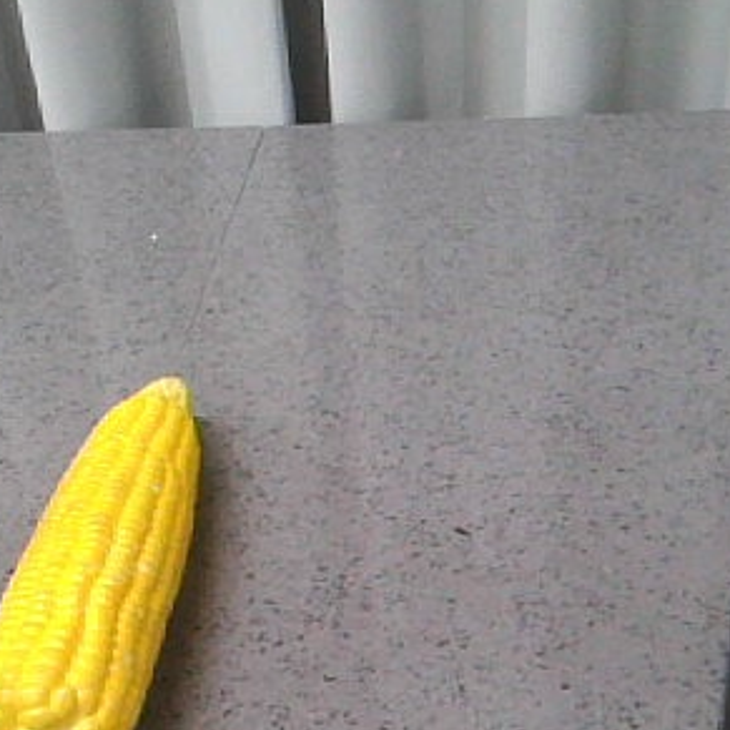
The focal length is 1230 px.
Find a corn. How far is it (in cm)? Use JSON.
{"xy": [58, 678], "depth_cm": 32.2}
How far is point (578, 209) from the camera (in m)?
0.615
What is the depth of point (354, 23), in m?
0.713
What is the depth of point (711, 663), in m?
0.369
